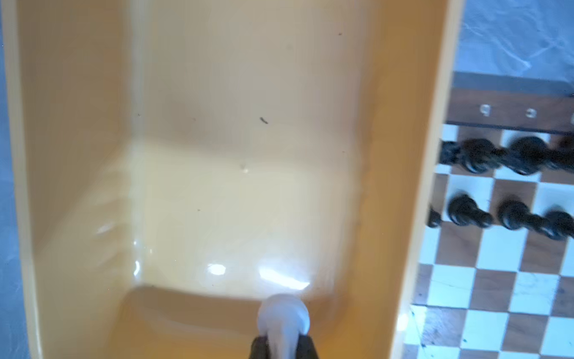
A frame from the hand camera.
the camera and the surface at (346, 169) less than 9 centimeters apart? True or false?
false
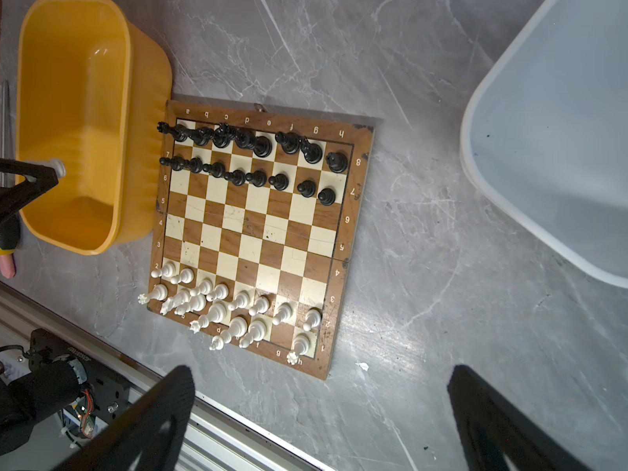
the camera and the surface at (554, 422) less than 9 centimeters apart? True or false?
false
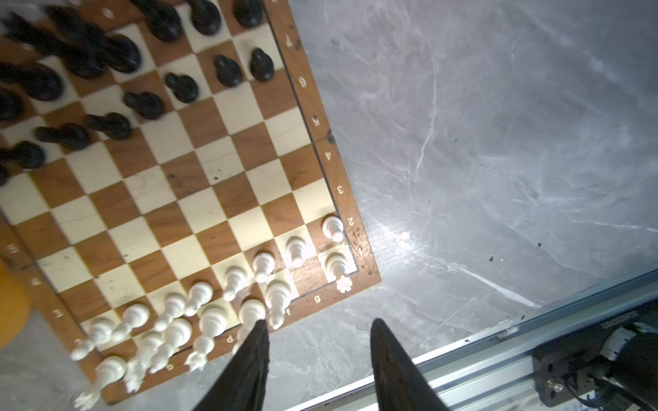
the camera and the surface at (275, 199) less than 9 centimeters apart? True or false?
false
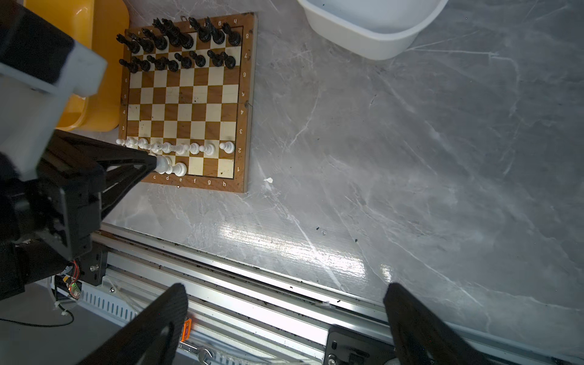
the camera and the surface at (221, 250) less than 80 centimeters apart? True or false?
true
